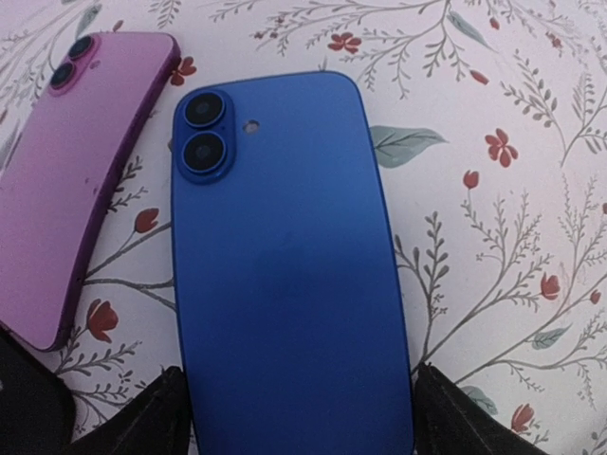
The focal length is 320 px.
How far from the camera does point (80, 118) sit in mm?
114

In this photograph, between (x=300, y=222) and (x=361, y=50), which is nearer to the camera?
(x=300, y=222)

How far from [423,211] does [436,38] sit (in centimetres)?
8.9

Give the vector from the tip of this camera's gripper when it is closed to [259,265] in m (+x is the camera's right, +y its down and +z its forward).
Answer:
(-0.013, -0.039, 0.003)

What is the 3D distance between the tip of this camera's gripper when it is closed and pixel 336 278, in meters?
0.04

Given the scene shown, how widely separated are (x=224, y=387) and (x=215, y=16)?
159 millimetres

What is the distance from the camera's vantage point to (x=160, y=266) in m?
0.11

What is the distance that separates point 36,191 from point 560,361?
0.23 meters

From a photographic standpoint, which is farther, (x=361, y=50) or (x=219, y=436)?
(x=361, y=50)

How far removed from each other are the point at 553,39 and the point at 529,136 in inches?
3.58

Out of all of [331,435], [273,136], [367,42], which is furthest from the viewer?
[367,42]

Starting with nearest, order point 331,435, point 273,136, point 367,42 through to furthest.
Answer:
point 331,435, point 273,136, point 367,42

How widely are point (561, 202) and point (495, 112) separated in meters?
0.05

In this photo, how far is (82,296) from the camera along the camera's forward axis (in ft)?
0.34

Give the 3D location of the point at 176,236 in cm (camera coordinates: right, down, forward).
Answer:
(-4.0, 0.4, 10.0)

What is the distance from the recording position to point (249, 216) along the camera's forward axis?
10.0 centimetres

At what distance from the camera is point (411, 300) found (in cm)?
10.2

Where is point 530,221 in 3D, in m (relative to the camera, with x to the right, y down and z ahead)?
(0.092, -0.001, 0.107)

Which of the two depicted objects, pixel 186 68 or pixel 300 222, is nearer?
pixel 300 222

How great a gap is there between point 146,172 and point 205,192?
0.03 metres

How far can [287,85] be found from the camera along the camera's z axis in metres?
0.11

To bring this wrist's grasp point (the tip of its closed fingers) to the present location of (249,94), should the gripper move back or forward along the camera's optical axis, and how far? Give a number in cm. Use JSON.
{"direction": "forward", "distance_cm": 1.8}

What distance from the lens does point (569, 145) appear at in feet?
0.38

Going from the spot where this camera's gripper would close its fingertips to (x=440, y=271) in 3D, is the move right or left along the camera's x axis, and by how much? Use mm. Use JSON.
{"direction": "right", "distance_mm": 48}

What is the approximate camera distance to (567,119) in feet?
0.39

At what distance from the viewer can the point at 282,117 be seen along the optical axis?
0.355 ft

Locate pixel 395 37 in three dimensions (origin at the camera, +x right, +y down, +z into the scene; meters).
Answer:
(0.043, -0.085, 0.128)
